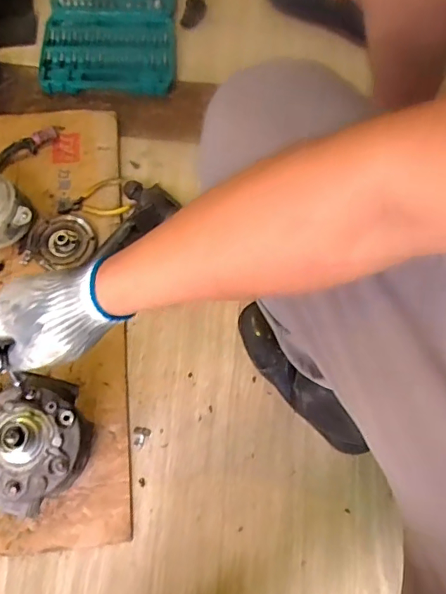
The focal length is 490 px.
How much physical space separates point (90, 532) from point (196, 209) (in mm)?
480

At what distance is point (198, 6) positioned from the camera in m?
0.976

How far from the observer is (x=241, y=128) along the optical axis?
0.410 m

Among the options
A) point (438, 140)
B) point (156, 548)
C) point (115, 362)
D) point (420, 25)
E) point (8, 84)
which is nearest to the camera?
point (438, 140)

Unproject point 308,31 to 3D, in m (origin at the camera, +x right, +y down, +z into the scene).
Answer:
(0.177, -0.558, 1.023)

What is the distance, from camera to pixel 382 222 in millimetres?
271

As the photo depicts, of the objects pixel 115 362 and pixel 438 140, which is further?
pixel 115 362

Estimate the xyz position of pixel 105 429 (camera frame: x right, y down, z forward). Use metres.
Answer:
(-0.160, 0.179, 0.666)

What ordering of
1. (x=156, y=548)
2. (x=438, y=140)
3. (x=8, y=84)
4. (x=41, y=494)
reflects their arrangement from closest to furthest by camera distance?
1. (x=438, y=140)
2. (x=41, y=494)
3. (x=156, y=548)
4. (x=8, y=84)

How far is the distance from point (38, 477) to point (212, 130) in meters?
0.381

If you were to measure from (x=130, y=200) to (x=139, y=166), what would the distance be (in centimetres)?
10.0

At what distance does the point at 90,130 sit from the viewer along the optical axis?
0.835m

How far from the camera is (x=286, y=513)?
66.0 cm

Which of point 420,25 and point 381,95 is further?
point 381,95

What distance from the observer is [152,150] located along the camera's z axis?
889 millimetres

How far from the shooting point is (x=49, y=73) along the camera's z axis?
0.877 metres

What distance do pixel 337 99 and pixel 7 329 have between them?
31.8cm

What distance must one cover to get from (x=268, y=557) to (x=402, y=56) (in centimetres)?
64.0

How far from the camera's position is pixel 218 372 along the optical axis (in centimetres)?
71.7

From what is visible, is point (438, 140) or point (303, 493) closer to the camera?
point (438, 140)

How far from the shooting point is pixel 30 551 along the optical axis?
605 mm

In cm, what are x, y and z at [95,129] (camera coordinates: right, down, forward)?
(-22.4, -29.5, 83.7)

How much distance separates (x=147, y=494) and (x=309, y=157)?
1.689ft
